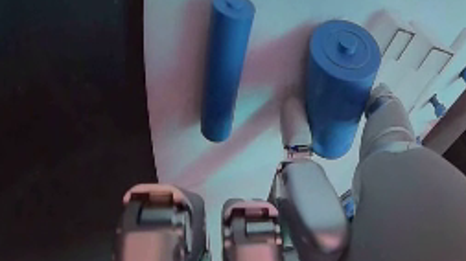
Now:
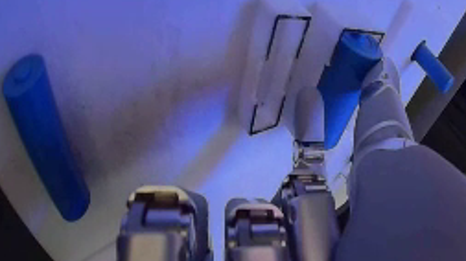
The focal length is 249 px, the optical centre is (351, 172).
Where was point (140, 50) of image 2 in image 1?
[303, 23]
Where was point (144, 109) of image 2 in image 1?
[286, 69]
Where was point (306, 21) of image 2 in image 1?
[412, 35]
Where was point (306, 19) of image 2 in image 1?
[412, 33]
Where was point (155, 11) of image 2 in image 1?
out of view
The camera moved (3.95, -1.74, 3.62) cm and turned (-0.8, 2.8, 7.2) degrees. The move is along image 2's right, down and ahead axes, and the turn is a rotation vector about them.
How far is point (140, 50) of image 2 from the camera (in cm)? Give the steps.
In image 1: (303, 23)
Lens distortion: too large to triangulate
Depth by eye ≈ 6.3 cm
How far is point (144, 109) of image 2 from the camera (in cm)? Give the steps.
In image 1: (286, 69)
Lens distortion: too large to triangulate
Depth by eye ≈ 7.7 cm
